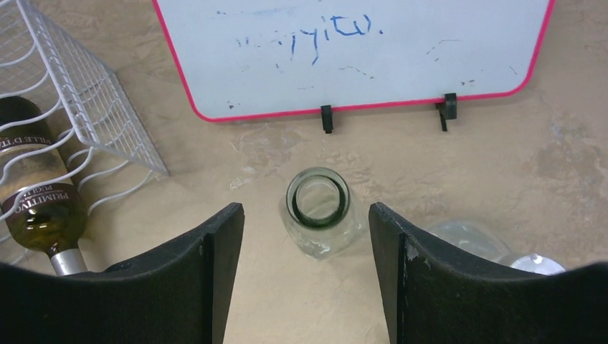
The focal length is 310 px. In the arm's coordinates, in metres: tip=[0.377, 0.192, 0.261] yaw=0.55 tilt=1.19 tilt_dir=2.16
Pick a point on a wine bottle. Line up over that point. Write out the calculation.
Wine bottle: at (47, 221)
Going straight down, the gripper lands at: (328, 245)
Gap right in the image ~ -0.325 m
Gap up in the image ~ 0.023 m
Image right, in the arm's axes = (cos(yaw), sin(yaw)) = (cos(0.55), sin(0.55)) = (0.853, 0.523)
Image up, in the arm's axes = (-sin(yaw), cos(yaw)) = (-0.523, 0.853)
Move = gap right * image right + gap up * image up = -0.325 * (0.853, 0.523) + 0.023 * (-0.523, 0.853) = (-0.289, -0.150) m
New position = tip + move = (0.377, 0.192) + (-0.289, -0.150) = (0.088, 0.042) m
Distance to move = sqrt((-0.289)**2 + (-0.150)**2) = 0.326 m
Already lined up (within 0.02 m)? 0.326 >= 0.02, so no
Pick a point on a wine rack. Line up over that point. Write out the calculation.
Wine rack: at (54, 73)
Going straight down, the gripper lands at: (328, 245)
Gap right in the image ~ -0.264 m
Gap up in the image ~ 0.157 m
Image right, in the arm's axes = (cos(yaw), sin(yaw)) = (cos(0.55), sin(0.55)) = (0.853, 0.523)
Image up, in the arm's axes = (-sin(yaw), cos(yaw)) = (-0.523, 0.853)
Move = gap right * image right + gap up * image up = -0.264 * (0.853, 0.523) + 0.157 * (-0.523, 0.853) = (-0.307, -0.004) m
New position = tip + move = (0.377, 0.192) + (-0.307, -0.004) = (0.070, 0.188) m
Distance to move = sqrt((-0.307)**2 + (-0.004)**2) = 0.307 m
Already lined up (within 0.02 m)? 0.307 >= 0.02, so no
